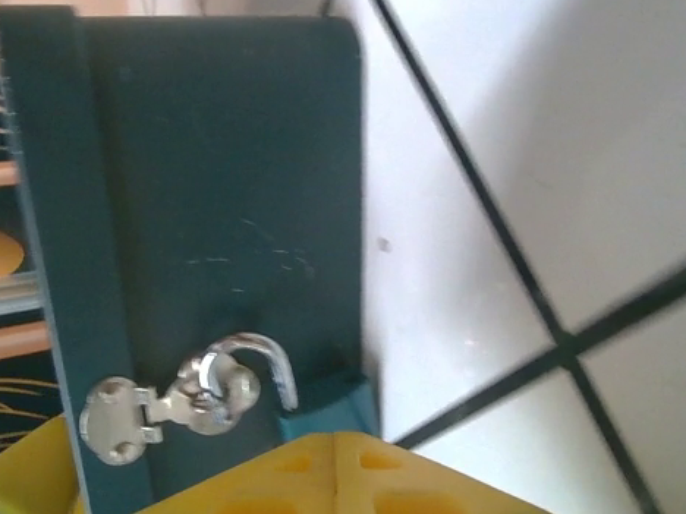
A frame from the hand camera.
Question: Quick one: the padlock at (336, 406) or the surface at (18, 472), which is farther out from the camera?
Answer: the surface at (18, 472)

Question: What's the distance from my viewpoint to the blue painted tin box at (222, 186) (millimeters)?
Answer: 123 millimeters

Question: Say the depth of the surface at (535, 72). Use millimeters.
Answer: 86 millimeters

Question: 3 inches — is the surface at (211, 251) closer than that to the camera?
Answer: no

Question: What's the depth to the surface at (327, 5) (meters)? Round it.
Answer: 0.14 meters

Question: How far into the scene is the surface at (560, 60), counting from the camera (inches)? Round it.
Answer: 3 inches

